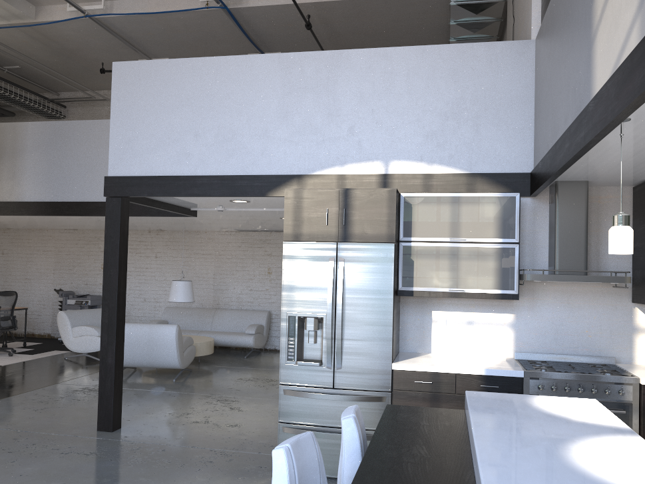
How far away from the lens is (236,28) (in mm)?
8998

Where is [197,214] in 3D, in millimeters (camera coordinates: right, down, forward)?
(-1727, -376, 8138)

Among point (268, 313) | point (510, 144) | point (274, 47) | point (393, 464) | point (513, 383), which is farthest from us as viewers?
point (268, 313)

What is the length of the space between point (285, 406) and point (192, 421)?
6.14ft

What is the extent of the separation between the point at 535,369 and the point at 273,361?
6157 millimetres

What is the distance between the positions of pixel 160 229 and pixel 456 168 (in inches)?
308

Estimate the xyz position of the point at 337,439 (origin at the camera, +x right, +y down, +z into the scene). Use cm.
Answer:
(11, 144, 429)

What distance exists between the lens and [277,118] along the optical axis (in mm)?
5296

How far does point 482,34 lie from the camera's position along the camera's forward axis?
829cm

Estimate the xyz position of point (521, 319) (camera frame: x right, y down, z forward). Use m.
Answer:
(1.62, 0.63, 4.79)

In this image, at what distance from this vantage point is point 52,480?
4192mm

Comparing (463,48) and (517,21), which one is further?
(517,21)

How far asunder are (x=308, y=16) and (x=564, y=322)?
5427 millimetres

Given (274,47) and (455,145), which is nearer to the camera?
(455,145)

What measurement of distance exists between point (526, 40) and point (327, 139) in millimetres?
1822

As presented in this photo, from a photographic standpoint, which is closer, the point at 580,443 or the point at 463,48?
the point at 580,443

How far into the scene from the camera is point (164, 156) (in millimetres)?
5500

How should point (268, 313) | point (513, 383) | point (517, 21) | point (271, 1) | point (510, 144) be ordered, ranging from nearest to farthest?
point (513, 383)
point (510, 144)
point (517, 21)
point (271, 1)
point (268, 313)

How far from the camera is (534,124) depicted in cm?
482

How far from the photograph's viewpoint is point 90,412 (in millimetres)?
6172

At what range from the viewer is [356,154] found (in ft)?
16.8

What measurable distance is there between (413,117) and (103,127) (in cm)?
468

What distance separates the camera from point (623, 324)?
183 inches
